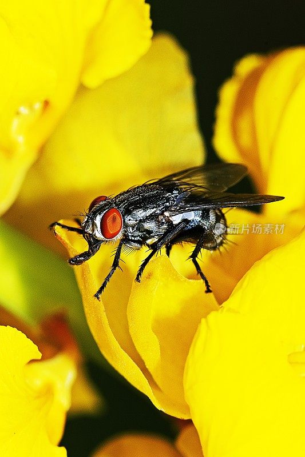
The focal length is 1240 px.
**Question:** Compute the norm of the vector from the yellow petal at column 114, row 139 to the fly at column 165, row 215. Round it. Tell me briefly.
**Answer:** 1 cm

